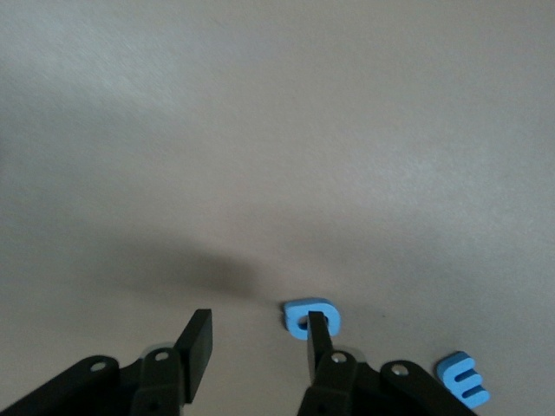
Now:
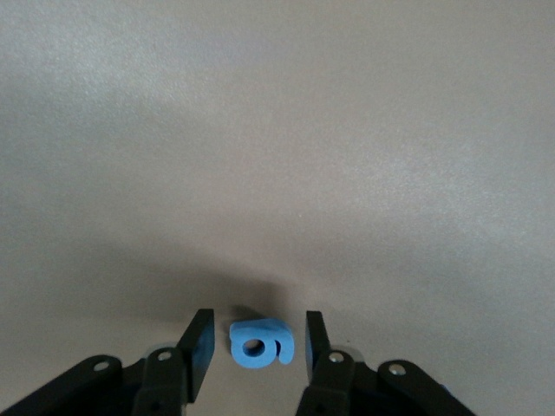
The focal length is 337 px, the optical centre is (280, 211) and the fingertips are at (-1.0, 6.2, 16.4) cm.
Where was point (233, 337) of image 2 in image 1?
[289, 314]
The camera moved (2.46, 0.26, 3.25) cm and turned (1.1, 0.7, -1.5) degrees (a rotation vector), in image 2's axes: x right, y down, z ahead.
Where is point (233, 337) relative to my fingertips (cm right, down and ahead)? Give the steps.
Same point in image 1: (289, 314)
Lens distortion: small
Corrected for the turn = (289, 314) rotated by (-1.1, -0.7, 1.5) degrees = (282, 321)
Parallax in x = 282 - 233 = 49 px
Pixels from centre = 282 - 280 = 2 px
Depth = (focal length * move right - pixels from centre * move ahead) / parallax = (337 * 2.46 - 2 * 3.25) / 49 = (829.02 - 6.5) / 49 = 822.52 / 49 = 16.8 cm
Right of the camera = (x - centre x) * depth / focal length = (233 - 280) * 16.8 / 337 = -2.3 cm
Down from the camera = (y - centre y) * depth / focal length = (337 - 211) * 16.8 / 337 = 6.3 cm
From the fingertips = (right, down, depth) - fingertips = (-2.3, 6.3, 16.8) - (-1.0, 6.2, 16.4) = (-1.3, 0.1, 0.4) cm
Would the fingertips close on that exact spot? yes
